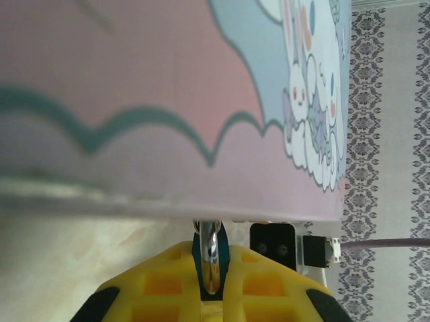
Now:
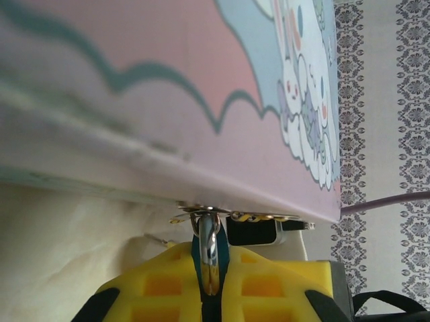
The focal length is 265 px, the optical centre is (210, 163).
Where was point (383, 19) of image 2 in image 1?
[405, 27]
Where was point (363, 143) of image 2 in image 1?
[377, 148]
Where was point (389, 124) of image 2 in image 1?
[405, 131]
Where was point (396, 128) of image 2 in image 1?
[412, 135]
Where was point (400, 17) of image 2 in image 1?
[422, 25]
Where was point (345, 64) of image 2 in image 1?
[363, 71]
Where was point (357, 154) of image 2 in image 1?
[371, 159]
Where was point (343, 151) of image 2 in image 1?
[357, 156]
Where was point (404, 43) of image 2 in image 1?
[424, 52]
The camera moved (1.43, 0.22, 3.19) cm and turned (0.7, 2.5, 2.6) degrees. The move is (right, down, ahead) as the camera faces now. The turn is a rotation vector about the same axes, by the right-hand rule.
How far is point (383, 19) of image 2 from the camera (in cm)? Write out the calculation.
Same point in image 1: (405, 27)
Lens distortion: small
With the camera's turn undone = (405, 27) rotated by (-0.7, -2.5, -2.6) degrees = (381, 27)
Disparity in y = 27 − 19 = 8 px, too small to triangulate
Depth ≈ 58.7 cm
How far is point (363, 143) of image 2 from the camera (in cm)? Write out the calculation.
Same point in image 1: (377, 148)
Lens distortion: small
With the camera's turn undone = (377, 148) rotated by (-0.7, -2.5, -2.6) degrees = (360, 144)
Disparity in x = 360 − 363 = -3 px, too small to triangulate
Depth ≈ 58.0 cm
